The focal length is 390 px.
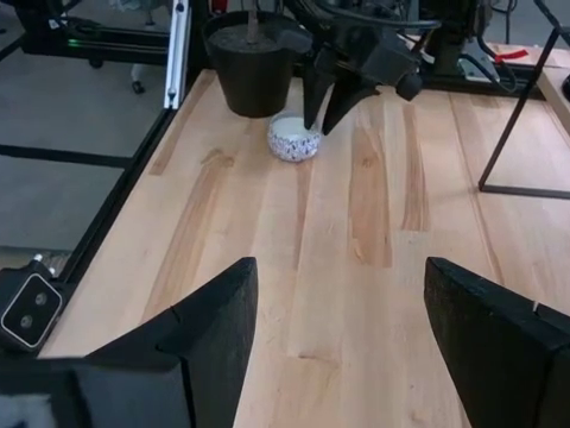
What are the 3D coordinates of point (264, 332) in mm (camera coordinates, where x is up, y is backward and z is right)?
(-95, -316, -16)

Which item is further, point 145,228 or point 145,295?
point 145,228

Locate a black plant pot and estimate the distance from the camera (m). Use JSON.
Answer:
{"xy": [253, 69], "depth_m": 0.450}

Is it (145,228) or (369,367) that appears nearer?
(369,367)

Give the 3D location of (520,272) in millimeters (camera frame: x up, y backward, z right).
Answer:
(-56, -349, 222)

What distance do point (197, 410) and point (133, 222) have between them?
0.35m

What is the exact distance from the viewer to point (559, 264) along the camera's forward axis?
0.35 m

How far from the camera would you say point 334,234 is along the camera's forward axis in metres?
0.38

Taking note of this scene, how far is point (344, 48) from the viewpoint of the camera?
38.5 centimetres

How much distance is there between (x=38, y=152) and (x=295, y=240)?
1.78 metres

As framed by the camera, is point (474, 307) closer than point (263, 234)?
Yes

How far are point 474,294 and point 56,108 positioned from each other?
7.527 feet

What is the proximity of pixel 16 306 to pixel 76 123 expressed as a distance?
187.6cm

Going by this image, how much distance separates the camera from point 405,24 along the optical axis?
1.126ft

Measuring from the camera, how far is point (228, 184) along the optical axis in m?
0.43

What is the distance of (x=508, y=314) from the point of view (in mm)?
69

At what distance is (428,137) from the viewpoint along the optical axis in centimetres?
48.8

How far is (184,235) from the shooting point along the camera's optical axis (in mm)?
382
